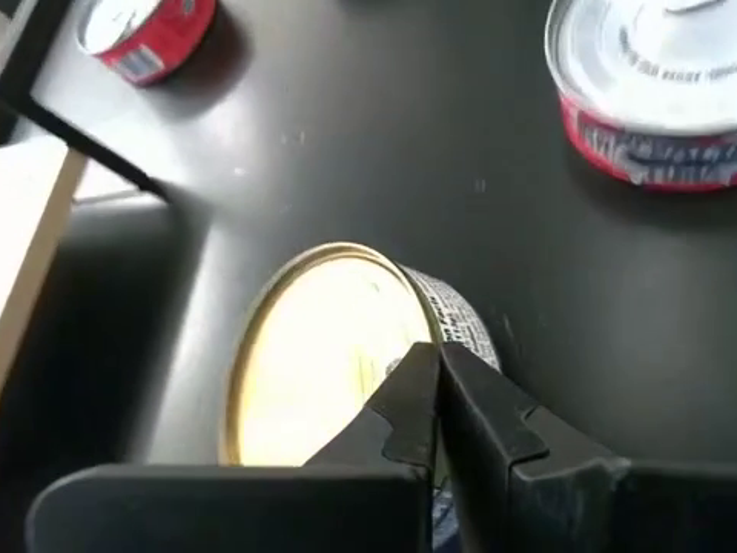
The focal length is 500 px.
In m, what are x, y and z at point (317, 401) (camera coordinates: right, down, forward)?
(-0.014, 0.034, 0.136)

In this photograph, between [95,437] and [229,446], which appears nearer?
[229,446]

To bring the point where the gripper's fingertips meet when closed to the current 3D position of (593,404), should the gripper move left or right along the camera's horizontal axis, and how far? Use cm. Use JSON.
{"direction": "right", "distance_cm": 4.8}

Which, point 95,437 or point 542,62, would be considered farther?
point 95,437

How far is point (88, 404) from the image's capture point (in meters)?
0.239

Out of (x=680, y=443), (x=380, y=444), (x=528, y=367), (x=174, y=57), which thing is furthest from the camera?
(x=174, y=57)

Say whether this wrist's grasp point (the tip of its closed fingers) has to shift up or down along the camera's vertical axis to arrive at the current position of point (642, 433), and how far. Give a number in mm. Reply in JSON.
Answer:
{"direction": "down", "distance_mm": 23}

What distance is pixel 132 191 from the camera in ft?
0.938

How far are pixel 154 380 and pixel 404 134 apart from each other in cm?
15.3

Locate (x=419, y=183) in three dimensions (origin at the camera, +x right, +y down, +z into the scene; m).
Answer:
(0.021, -0.036, 0.195)

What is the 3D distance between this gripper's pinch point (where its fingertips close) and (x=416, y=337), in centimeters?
1.3

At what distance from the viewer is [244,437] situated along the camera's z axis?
152mm

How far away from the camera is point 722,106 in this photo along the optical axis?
4.76 inches

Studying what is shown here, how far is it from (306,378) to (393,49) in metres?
0.162

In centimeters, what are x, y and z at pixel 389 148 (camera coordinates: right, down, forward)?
(0.9, -5.4, 20.9)

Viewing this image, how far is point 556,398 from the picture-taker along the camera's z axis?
0.143m

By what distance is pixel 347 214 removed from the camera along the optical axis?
0.206 m

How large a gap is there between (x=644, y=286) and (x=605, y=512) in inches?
4.82

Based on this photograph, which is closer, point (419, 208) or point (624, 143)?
point (624, 143)

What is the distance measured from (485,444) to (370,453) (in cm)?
1.9

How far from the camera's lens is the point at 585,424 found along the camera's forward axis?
137 mm

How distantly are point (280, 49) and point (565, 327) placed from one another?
0.212 m

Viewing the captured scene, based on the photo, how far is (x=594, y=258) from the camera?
15.2 centimetres

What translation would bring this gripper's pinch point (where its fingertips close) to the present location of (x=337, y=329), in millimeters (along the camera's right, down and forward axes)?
(-25, -6, 30)

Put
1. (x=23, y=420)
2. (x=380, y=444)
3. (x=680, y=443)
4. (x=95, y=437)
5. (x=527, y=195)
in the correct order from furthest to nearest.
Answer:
(x=23, y=420) → (x=95, y=437) → (x=527, y=195) → (x=680, y=443) → (x=380, y=444)

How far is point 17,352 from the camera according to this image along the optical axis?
28.1 cm

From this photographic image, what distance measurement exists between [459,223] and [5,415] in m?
0.255
